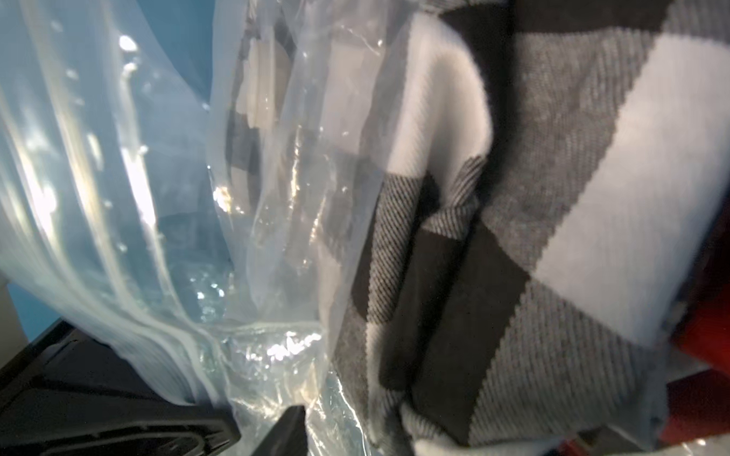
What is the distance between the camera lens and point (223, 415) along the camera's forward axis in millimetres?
147

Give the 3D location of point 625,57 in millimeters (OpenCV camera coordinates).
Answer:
(39, -24, 51)

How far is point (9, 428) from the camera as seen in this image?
0.438 feet

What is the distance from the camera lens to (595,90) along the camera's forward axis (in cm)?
5.4

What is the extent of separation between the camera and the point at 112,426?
0.14 metres

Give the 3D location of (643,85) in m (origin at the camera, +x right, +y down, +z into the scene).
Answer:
(0.041, -0.019, 0.050)

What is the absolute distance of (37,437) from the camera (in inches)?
5.25

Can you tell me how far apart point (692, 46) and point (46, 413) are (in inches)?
7.88

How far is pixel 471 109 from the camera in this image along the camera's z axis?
0.07 metres

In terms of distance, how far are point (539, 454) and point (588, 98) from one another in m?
0.06

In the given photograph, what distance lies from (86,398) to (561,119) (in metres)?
0.17

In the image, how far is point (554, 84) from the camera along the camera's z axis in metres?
0.06

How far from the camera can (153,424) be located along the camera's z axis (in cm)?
14.1

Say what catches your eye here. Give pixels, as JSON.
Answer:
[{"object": "checked shirt", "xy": [578, 157]}]
